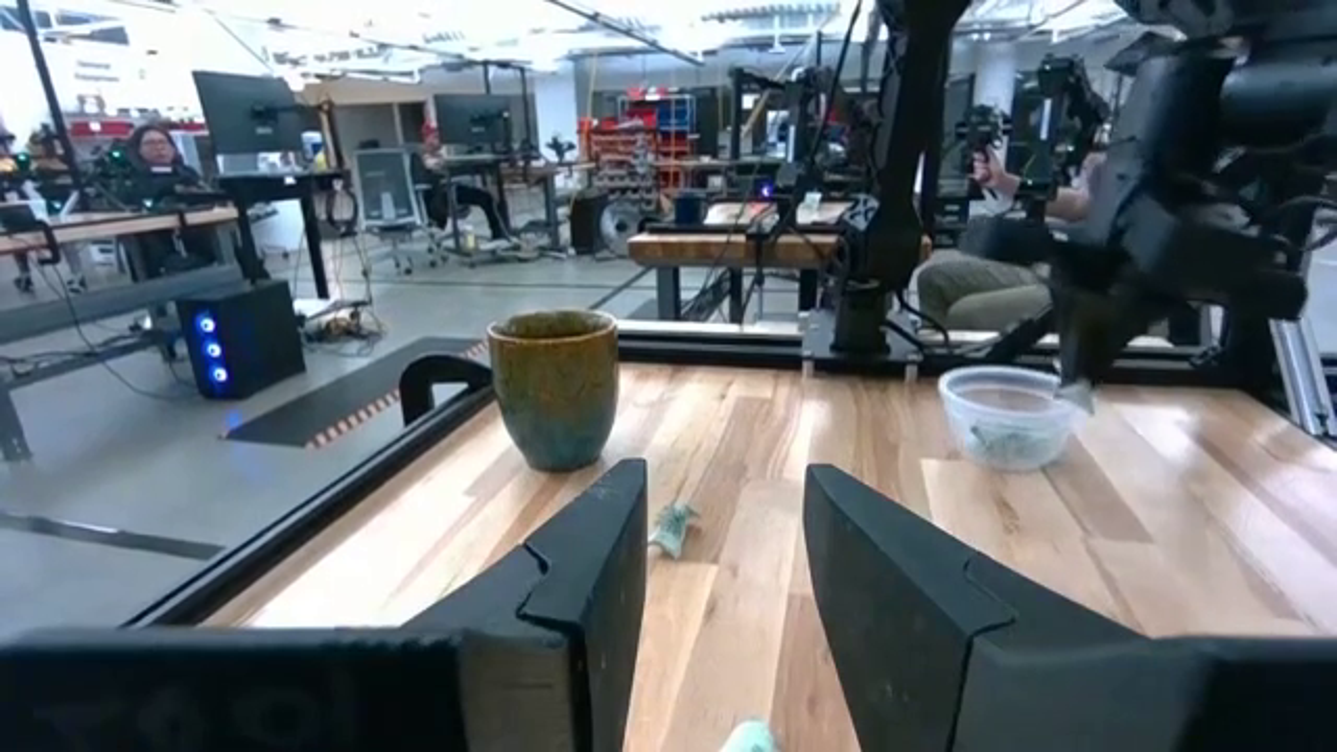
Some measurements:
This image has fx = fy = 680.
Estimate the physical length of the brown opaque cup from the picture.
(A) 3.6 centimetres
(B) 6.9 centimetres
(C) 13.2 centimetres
(C)

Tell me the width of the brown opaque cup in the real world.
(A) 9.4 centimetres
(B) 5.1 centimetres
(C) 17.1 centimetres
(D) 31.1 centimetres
(A)

